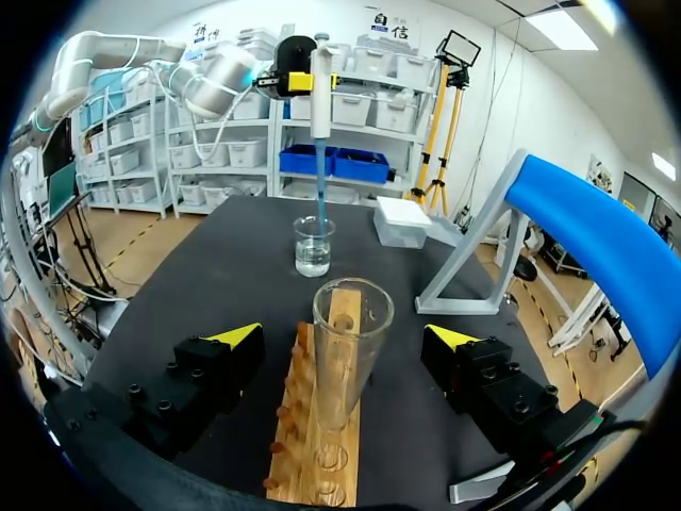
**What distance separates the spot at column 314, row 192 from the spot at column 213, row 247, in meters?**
1.681 meters

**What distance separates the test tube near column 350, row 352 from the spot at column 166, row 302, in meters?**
0.346 meters

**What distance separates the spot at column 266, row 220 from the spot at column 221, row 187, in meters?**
1.754 meters

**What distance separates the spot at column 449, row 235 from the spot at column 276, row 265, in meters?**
0.394 meters

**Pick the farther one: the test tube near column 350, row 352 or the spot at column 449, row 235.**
the spot at column 449, row 235

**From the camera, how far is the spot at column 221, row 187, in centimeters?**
186.6 centimeters

